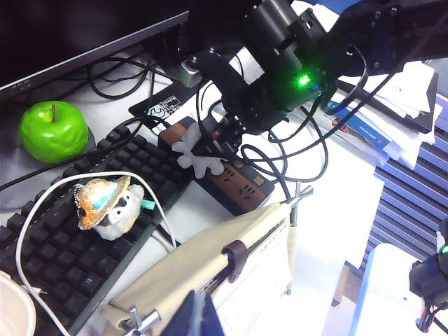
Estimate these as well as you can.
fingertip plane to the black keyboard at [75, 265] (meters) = 0.186
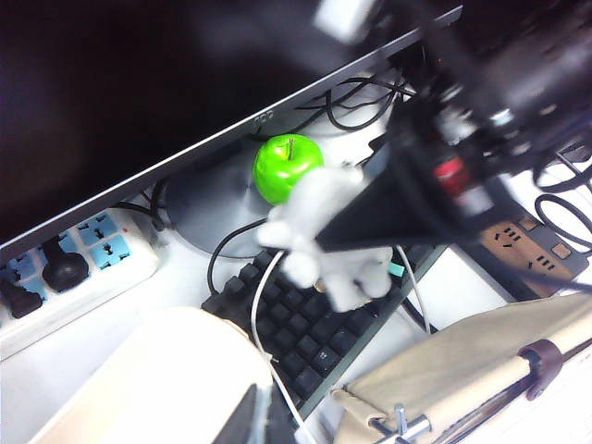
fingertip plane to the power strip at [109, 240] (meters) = 0.310
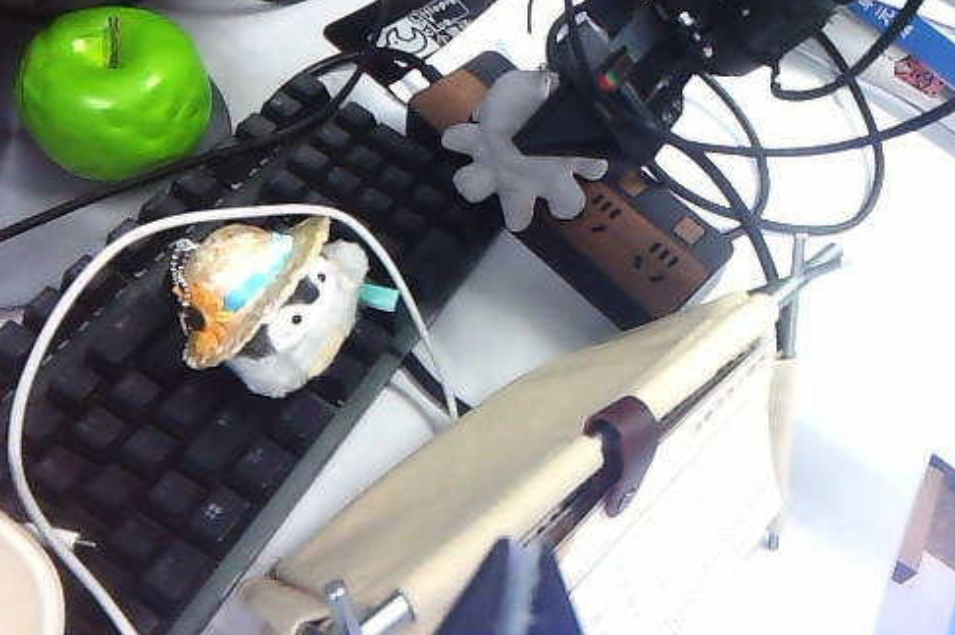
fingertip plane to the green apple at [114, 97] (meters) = 0.300
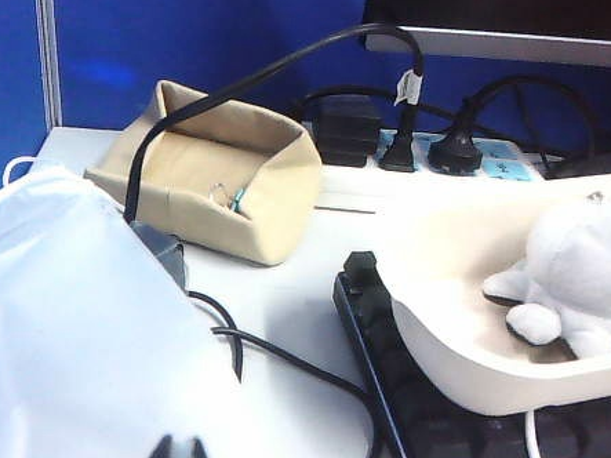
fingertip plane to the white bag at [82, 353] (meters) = 0.120
